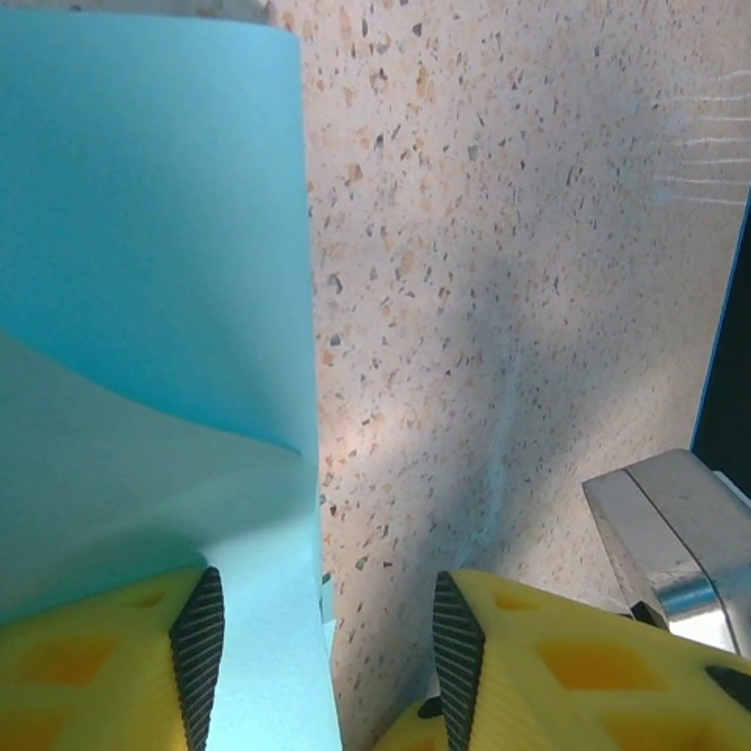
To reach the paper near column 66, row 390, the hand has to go left.
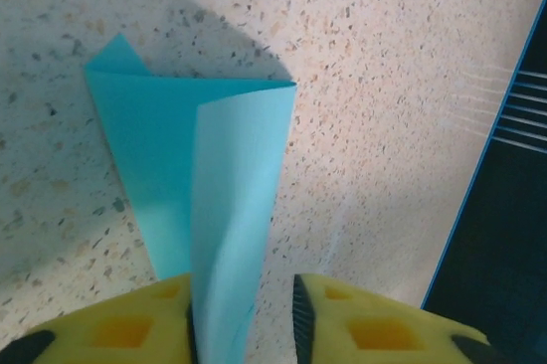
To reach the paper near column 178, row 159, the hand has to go left.
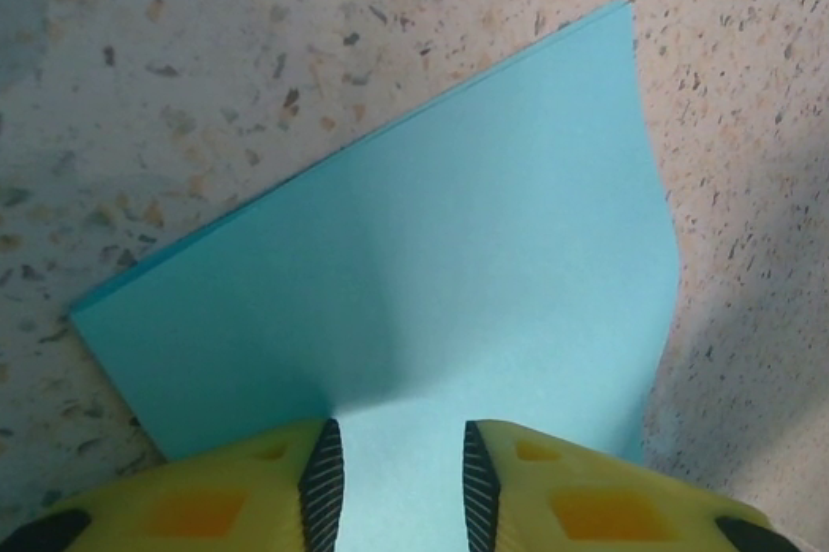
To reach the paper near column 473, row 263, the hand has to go right.
